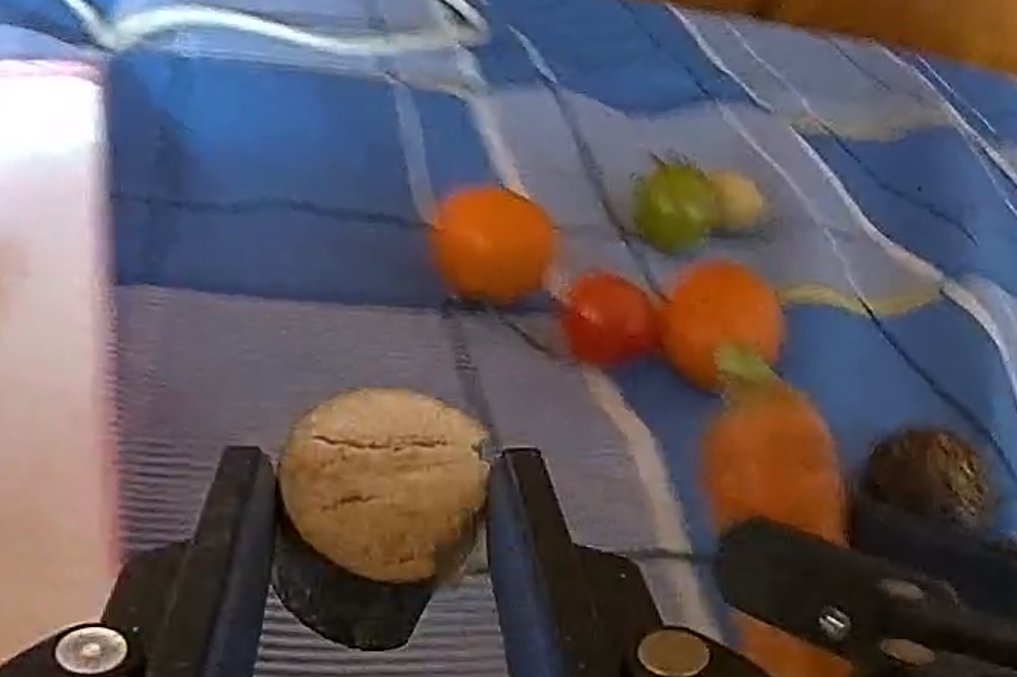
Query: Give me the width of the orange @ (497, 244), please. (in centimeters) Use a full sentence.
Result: Measured across, the orange @ (497, 244) comes to 3.8 cm.
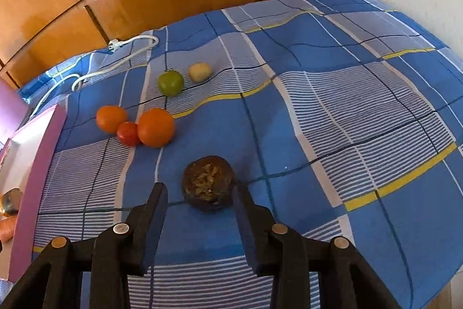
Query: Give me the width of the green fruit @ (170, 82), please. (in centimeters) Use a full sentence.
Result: Measured across, the green fruit @ (170, 82) comes to 3.3 cm.
